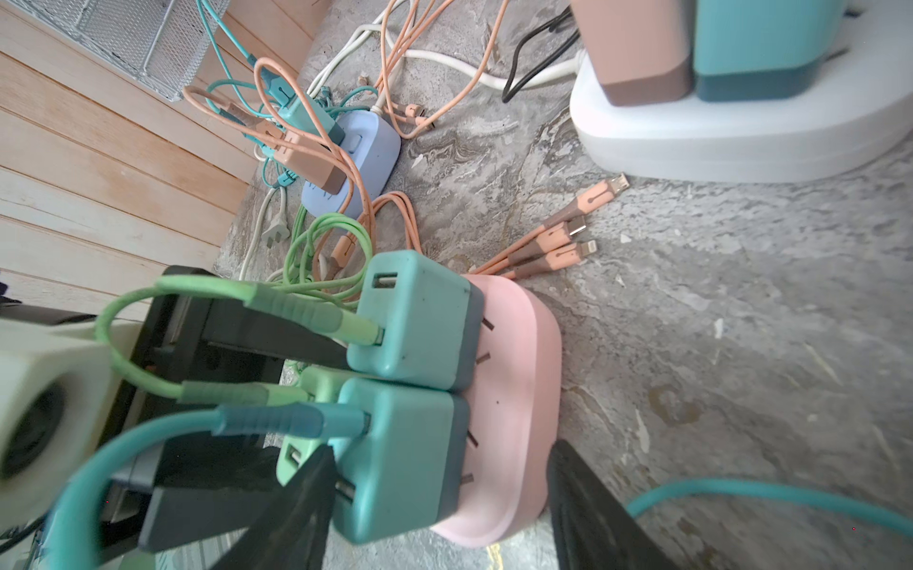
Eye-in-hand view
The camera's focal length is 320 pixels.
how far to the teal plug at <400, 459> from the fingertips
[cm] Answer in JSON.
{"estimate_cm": 0.9}
